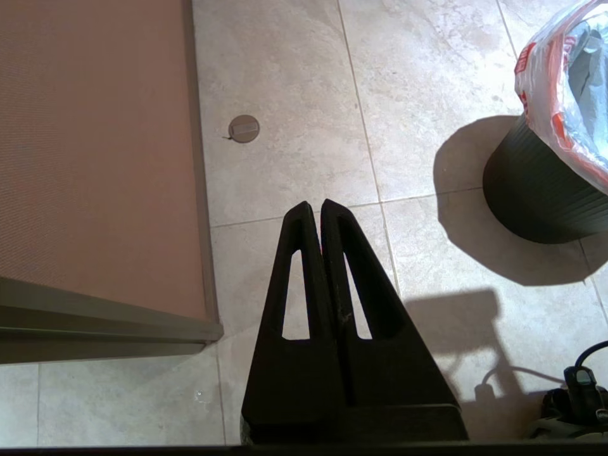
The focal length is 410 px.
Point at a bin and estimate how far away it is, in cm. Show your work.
Pixel: (546, 196)
Edges: (493, 153), (586, 236)
Span in pixels = √((586 − 493)² + (236 − 153)²) = 125 px
True span ≈ 17.8 cm
Distance = focal length × true span / span in pixels = 410 × 17.8 / 125 = 58.4 cm
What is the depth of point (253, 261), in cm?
70.1
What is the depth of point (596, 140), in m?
0.565
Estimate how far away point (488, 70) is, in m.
0.787
